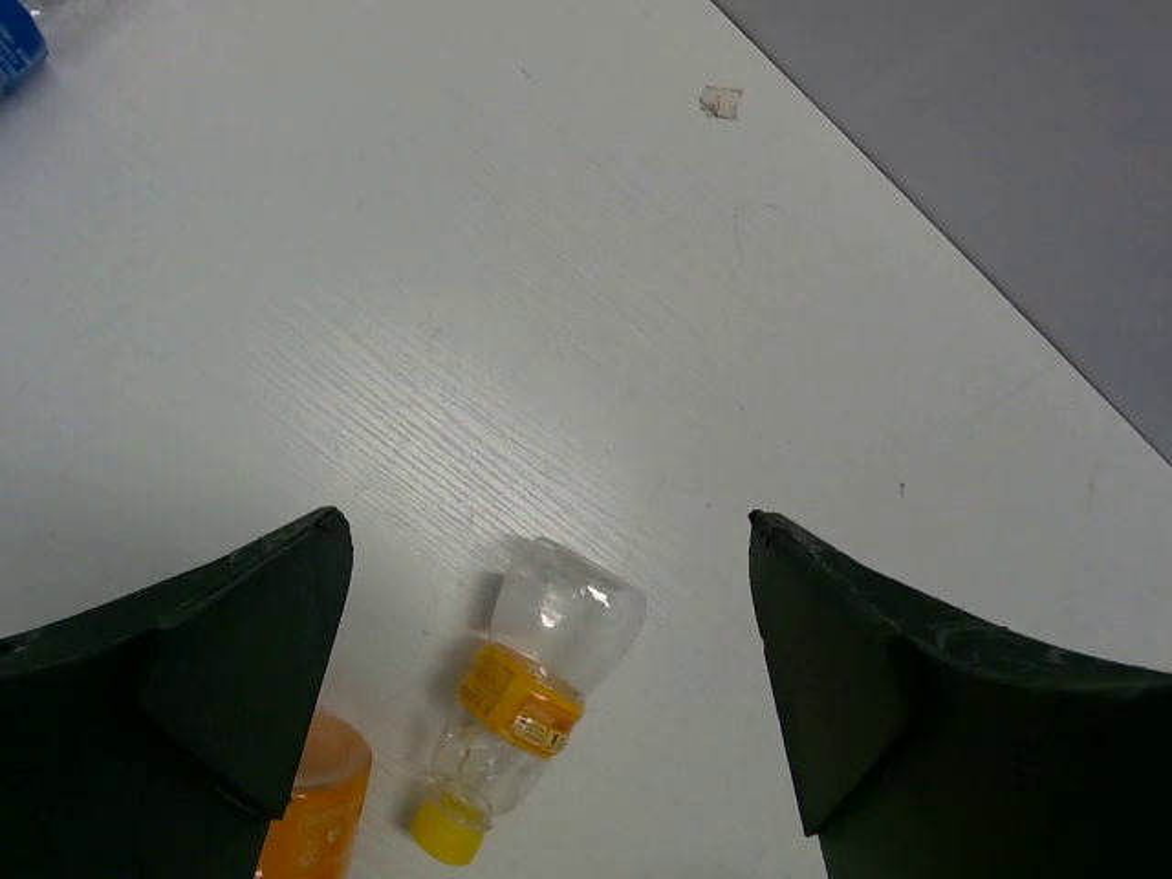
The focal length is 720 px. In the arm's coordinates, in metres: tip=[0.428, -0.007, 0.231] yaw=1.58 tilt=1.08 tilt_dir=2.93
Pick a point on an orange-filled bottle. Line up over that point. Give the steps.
Orange-filled bottle: at (312, 841)
Spot straight below the gripper: (396, 542)
Offset right in the picture: about -0.035 m
Offset up in the picture: about -0.111 m
Picture right, in the arm's axes = (cos(yaw), sin(yaw)) = (cos(1.58), sin(1.58)) = (-0.009, 1.000)
Picture up, in the arm's axes = (-sin(yaw), cos(yaw)) = (-1.000, -0.009)
Move = offset right * picture right + offset up * picture up = -0.035 * (-0.009, 1.000) + (-0.111) * (-1.000, -0.009) = (0.111, -0.034) m
New position = tip + move = (0.428, -0.007) + (0.111, -0.034) = (0.539, -0.041) m
Length of the move = sqrt(0.111^2 + (-0.034)^2) = 0.116 m
Lined up before moving (within 0.02 m)? 0.116 >= 0.02, so no
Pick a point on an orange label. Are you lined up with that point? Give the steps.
Orange label: at (531, 709)
Spot straight below the gripper: (396, 542)
Offset right in the picture: about 0.053 m
Offset up in the picture: about -0.070 m
Picture right, in the arm's axes = (cos(yaw), sin(yaw)) = (cos(1.58), sin(1.58)) = (-0.009, 1.000)
Picture up, in the arm's axes = (-sin(yaw), cos(yaw)) = (-1.000, -0.009)
Move = offset right * picture right + offset up * picture up = 0.053 * (-0.009, 1.000) + (-0.070) * (-1.000, -0.009) = (0.070, 0.054) m
New position = tip + move = (0.428, -0.007) + (0.070, 0.054) = (0.498, 0.047) m
Length of the move = sqrt(0.070^2 + 0.054^2) = 0.088 m
Lined up (within 0.02 m)? 0.088 >= 0.02, so no
